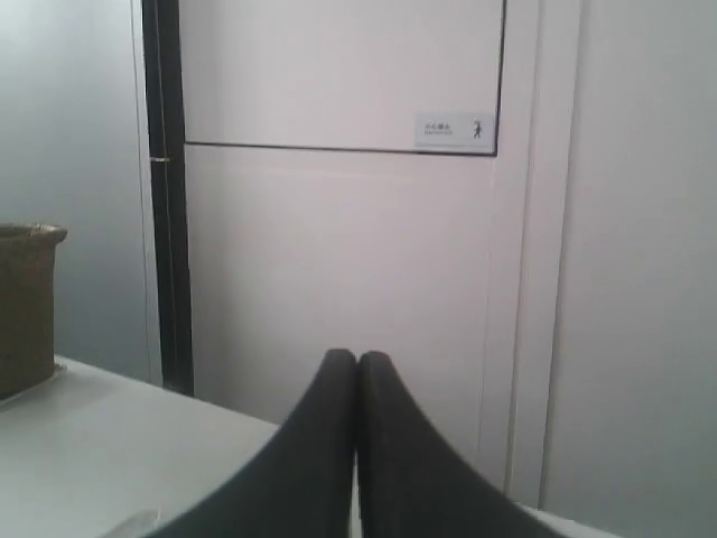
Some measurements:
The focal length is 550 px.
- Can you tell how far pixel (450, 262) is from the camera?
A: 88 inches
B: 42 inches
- B
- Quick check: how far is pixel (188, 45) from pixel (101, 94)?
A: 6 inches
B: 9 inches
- B
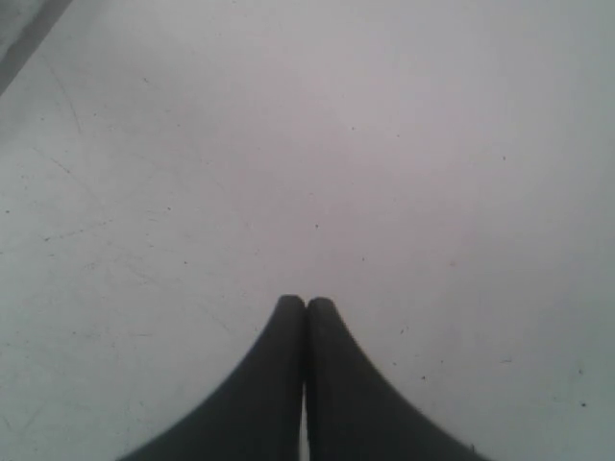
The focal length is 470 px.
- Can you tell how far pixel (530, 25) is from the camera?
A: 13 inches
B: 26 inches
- A
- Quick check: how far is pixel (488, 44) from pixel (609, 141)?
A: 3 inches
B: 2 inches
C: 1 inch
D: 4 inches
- D
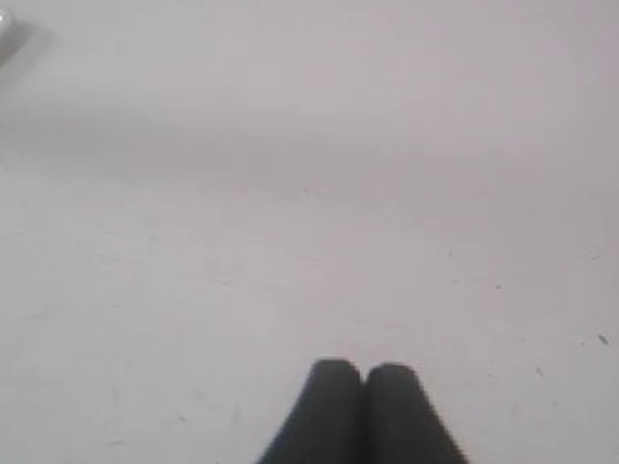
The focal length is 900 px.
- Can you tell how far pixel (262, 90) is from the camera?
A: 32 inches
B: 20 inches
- B
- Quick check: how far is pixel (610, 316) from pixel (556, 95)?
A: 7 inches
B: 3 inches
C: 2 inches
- A
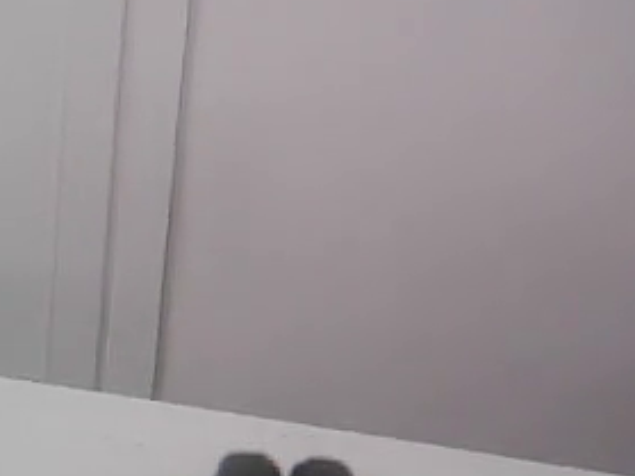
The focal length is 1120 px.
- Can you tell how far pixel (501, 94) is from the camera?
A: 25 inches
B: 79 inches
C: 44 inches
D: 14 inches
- C
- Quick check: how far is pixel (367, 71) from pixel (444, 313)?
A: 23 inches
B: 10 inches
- B
